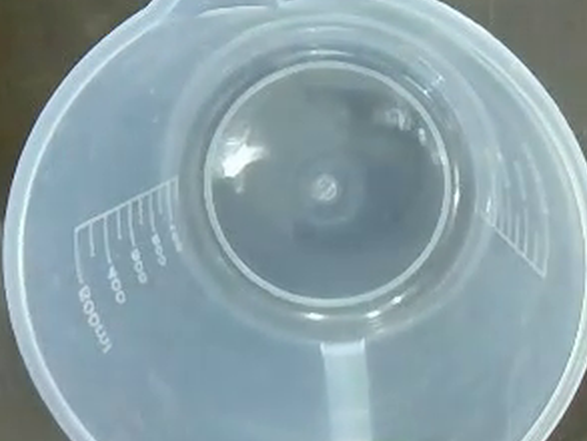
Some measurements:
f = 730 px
From this vantage point, how far off is the surface at 573,403 in millimetres? Just the number. Answer: 239
From this vantage point, how far off is the surface at 327,249 in millimetres? Just the number. Answer: 214
Looking at this photo, what's the depth of the surface at 541,385 in millimetres? Just the number. Answer: 112
What's the range from the camera to the surface at 57,223 in millimetres? Just the number. Answer: 115
Which of the surface at 235,401 and the surface at 87,175 is the camera farther from? Answer: surface at 235,401
